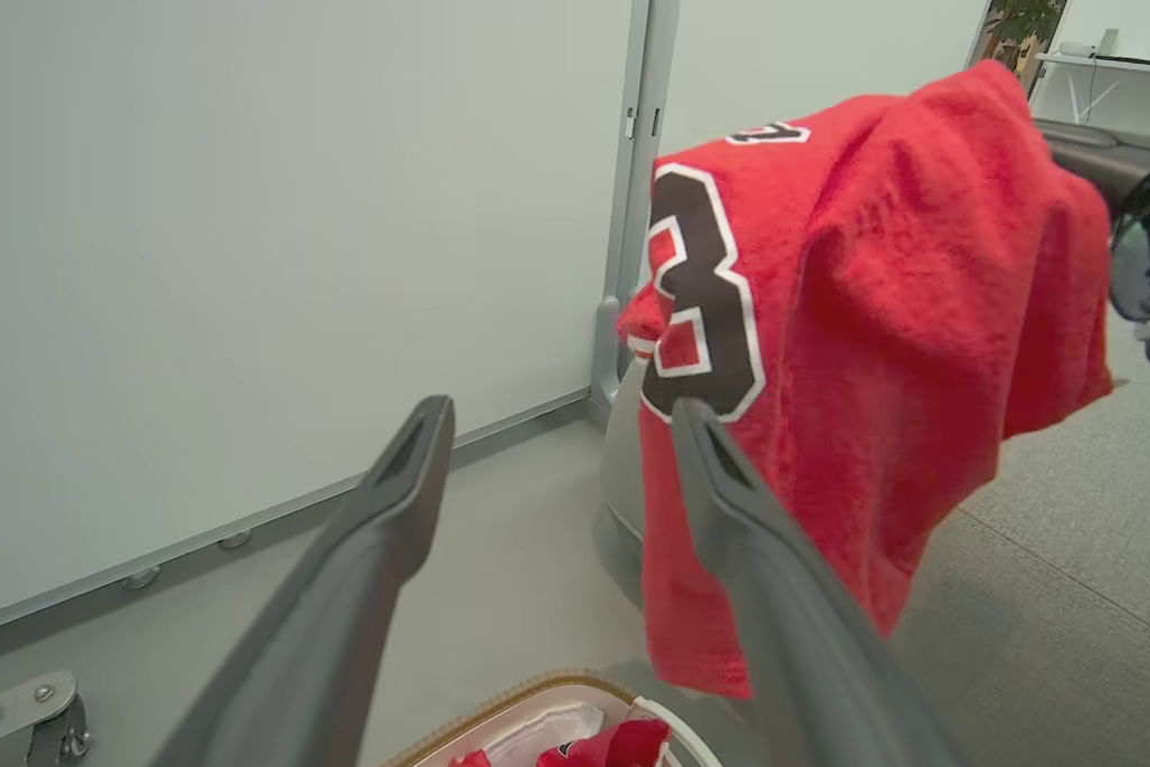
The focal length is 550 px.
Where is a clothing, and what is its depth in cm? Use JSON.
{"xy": [872, 300], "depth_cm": 14.8}
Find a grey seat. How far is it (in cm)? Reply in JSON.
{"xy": [1075, 641], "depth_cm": 30.8}
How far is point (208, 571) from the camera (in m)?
0.67
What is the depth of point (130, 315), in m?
0.48
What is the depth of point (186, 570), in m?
0.66
